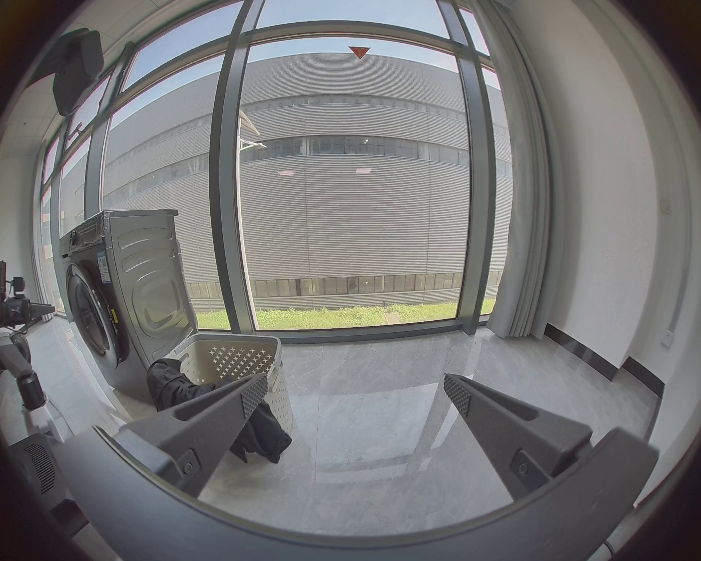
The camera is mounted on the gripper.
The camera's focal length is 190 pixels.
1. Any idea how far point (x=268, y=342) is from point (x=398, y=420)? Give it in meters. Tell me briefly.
0.57 m or so.
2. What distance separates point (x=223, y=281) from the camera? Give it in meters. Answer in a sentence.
The camera is 0.89 m from point (x=223, y=281).
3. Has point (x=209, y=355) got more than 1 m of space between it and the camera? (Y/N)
N
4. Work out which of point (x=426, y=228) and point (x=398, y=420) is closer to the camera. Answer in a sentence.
I'd say point (x=398, y=420).
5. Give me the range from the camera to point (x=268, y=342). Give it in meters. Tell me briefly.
Depth: 0.58 m.
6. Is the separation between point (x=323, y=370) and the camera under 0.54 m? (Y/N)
N
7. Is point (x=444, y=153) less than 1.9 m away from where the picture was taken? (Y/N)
Y
